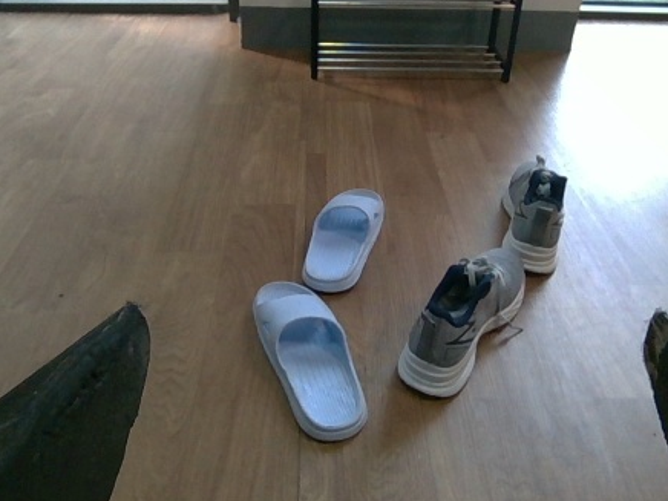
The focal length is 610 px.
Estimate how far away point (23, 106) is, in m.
1.380
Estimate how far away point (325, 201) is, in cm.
104.4
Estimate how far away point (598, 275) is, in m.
0.886
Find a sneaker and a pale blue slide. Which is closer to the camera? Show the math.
Sneaker: pixel (532, 199), depth ~ 87.1 cm
Pale blue slide: pixel (304, 340), depth ~ 73.6 cm
Compare the depths: 73.6 < 87.1
Closer to the camera: pale blue slide
